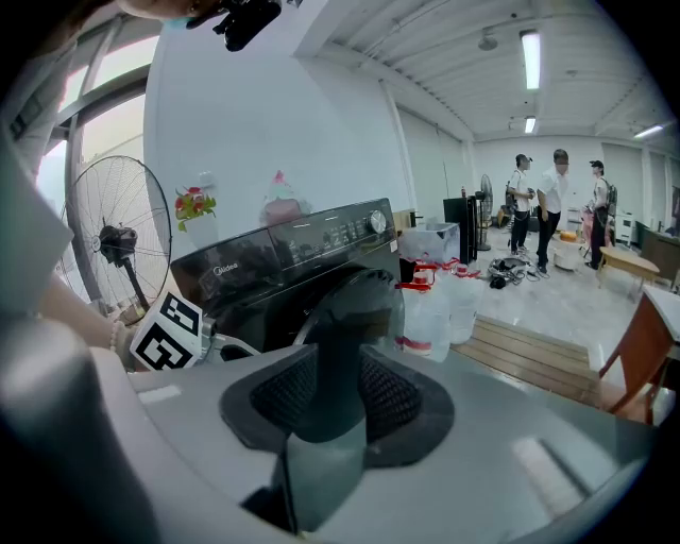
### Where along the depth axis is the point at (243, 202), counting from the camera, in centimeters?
Roughly 88.4 cm from the viewpoint.

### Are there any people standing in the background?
Yes, on the right

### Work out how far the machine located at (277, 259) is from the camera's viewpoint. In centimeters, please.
Around 31.2 cm.

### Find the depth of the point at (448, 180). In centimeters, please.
Roughly 270.7 cm from the viewpoint.

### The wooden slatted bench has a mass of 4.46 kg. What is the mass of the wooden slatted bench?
4.46 kg

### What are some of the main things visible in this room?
Washing machine, fans, people, flowers, wooden furniture, ceiling lights

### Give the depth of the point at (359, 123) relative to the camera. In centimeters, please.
Roughly 122.9 cm from the viewpoint.

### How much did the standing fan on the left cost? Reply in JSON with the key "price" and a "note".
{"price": null, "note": "The photo doesn't show what the fan cost."}

